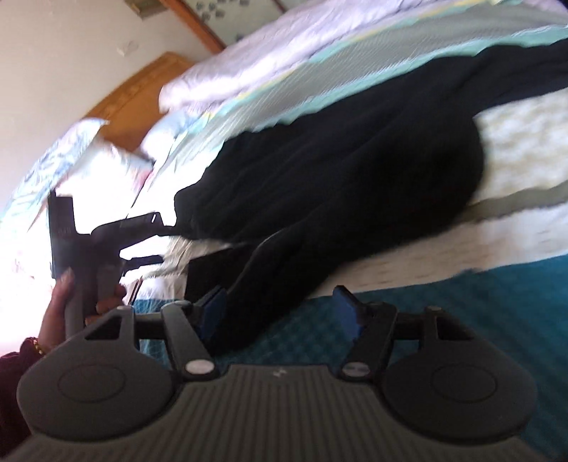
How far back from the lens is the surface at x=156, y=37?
1450 millimetres.

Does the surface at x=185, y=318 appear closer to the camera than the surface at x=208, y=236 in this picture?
Yes.

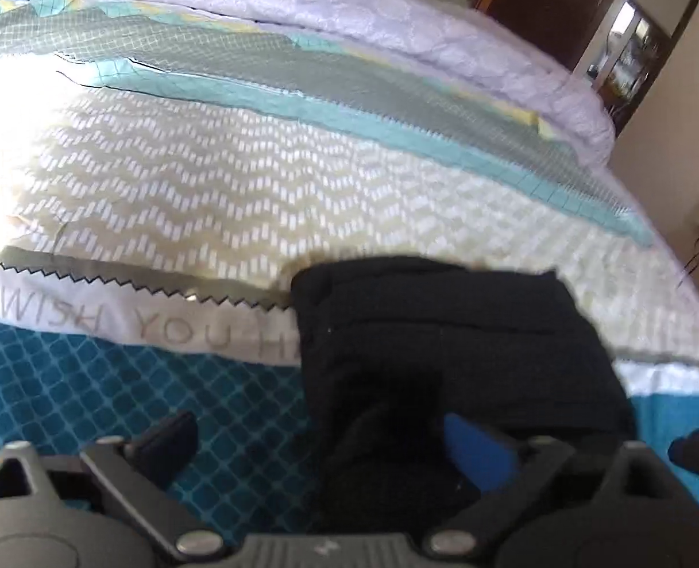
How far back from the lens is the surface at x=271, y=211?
321 millimetres.

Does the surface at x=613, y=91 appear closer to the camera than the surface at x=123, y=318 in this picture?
No.

